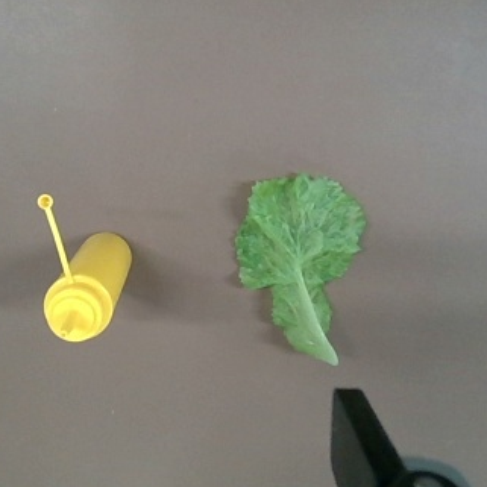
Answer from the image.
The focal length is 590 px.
### Gripper pointing at the yellow squeeze bottle at [84, 295] with under 0.04m of offset from its axis? True or false?
False.

### Gripper pointing at the green lettuce leaf at [299, 234] with under 0.04m of offset from its axis? True or false?
False.

### How far does the hand need to go straight ahead to be even with the green lettuce leaf at [299, 234] in m?
0.358m.

### The yellow squeeze bottle at [84, 295] — how far ahead of the fingertips along the approach axis in m?
0.227m.

